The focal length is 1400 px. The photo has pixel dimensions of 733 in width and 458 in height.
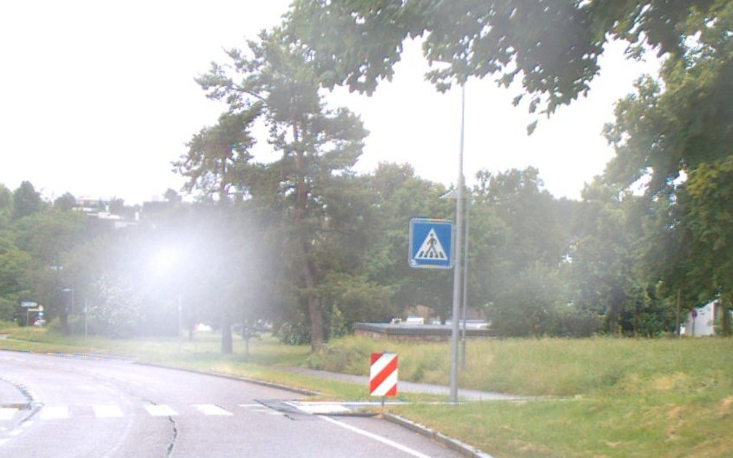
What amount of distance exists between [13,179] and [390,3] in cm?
2191

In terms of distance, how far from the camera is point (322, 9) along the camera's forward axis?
12.6 meters

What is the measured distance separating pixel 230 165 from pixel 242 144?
1357 mm

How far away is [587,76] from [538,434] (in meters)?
9.11

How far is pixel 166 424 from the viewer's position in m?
22.9

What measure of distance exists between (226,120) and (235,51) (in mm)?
4409

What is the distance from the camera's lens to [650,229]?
48.7m

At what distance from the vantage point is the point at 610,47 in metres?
10.8

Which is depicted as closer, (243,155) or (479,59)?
(479,59)

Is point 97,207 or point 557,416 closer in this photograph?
point 557,416

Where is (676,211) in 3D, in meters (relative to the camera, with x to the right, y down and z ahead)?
(11.14, -0.61, 50.04)

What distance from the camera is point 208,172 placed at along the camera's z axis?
77.5 metres

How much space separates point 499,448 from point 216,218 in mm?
61921

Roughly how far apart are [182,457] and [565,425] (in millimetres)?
6436

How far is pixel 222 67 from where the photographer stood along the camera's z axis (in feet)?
230

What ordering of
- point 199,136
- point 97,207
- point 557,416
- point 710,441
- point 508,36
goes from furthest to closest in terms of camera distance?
point 199,136, point 97,207, point 557,416, point 710,441, point 508,36

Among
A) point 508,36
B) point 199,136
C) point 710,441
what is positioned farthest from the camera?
point 199,136

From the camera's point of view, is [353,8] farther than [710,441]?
No

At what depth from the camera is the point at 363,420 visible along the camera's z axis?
25.8m

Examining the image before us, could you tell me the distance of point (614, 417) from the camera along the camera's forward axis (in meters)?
20.7

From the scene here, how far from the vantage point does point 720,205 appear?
48.2 meters

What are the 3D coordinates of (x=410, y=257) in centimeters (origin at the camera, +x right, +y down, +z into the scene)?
(79, 48, 2497)

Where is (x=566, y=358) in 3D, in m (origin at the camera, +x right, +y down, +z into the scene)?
(5.15, 3.17, 35.86)
